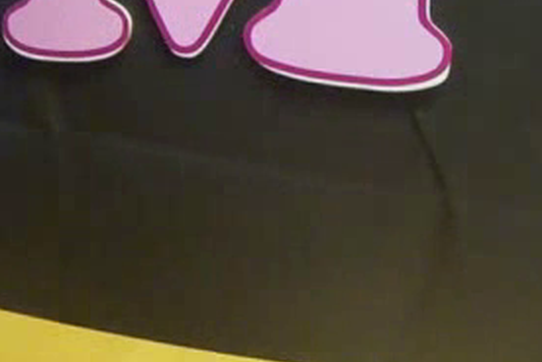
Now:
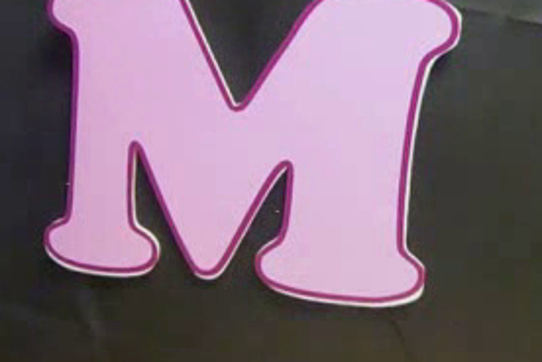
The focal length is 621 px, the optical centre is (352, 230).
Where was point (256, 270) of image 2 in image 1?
[245, 44]
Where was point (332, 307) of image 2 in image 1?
[338, 93]
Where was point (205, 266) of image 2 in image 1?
[184, 42]
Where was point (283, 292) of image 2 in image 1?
[279, 71]
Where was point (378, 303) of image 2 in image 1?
[394, 87]
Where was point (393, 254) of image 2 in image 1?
[414, 25]
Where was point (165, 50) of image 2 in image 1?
out of view
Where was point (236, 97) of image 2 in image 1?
out of view
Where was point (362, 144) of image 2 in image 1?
out of view
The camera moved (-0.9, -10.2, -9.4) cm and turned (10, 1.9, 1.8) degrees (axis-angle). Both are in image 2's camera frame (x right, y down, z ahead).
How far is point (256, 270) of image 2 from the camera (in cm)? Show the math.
Match in image 1: (245, 44)
Lens distortion: too large to triangulate
Depth by eye ≈ 52.1 cm
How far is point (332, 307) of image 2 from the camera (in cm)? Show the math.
Match in image 1: (338, 93)
Lens distortion: too large to triangulate
Depth by eye ≈ 53.5 cm
